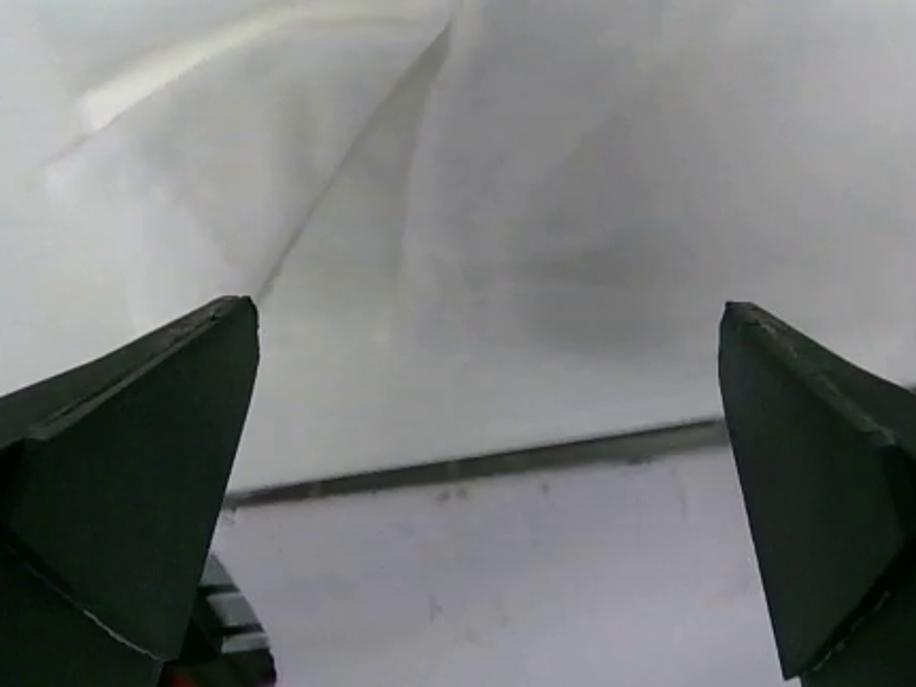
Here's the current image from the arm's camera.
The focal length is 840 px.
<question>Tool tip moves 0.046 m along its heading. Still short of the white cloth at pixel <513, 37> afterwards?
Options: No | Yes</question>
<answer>Yes</answer>
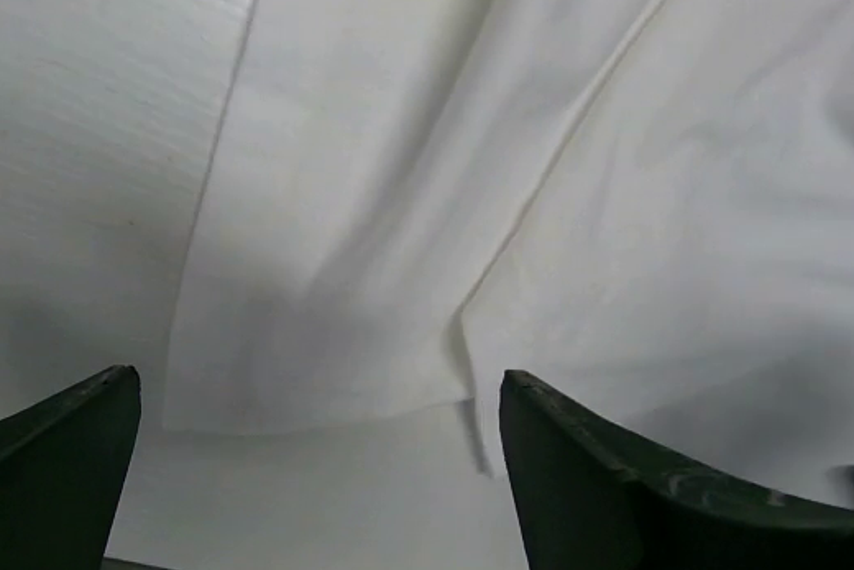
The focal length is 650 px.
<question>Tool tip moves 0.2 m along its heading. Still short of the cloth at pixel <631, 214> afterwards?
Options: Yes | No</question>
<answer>No</answer>
